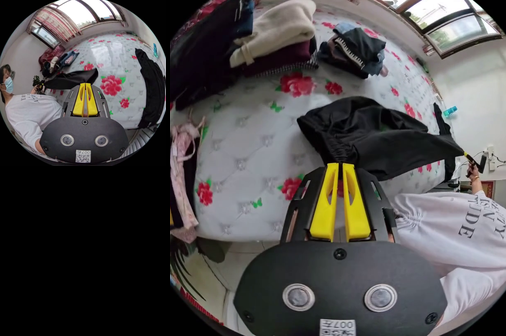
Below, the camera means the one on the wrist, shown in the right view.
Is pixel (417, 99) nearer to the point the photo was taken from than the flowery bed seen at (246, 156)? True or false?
False.

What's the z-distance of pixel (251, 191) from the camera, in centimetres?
34.1 cm.

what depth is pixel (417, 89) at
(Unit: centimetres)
95.4 cm.

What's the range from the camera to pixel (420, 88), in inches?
40.5 in.

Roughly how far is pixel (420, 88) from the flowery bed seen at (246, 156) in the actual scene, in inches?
72.3 in.

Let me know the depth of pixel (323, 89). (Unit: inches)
18.9 in.

